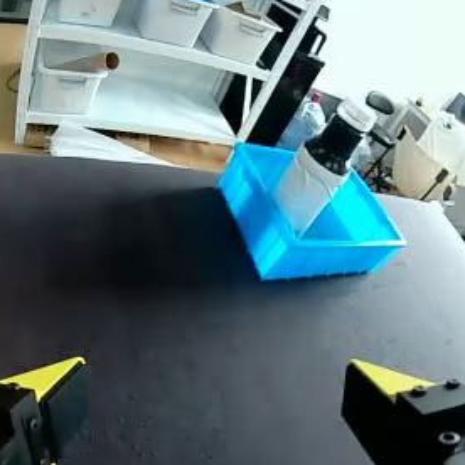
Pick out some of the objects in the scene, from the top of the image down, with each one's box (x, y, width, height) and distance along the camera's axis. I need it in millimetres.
1. white plastic storage bin: [202, 7, 79, 57]; 1351 mm
2. white metal shelf: [39, 10, 231, 71]; 1221 mm
3. cardboard tube: [56, 52, 64, 20]; 1278 mm
4. white plastic storage bin: [30, 61, 78, 54]; 1332 mm
5. white metal shelf: [27, 74, 209, 71]; 1659 mm
6. white bottle with black cap: [275, 99, 101, 137]; 359 mm
7. blue plastic bin: [219, 143, 185, 137]; 528 mm

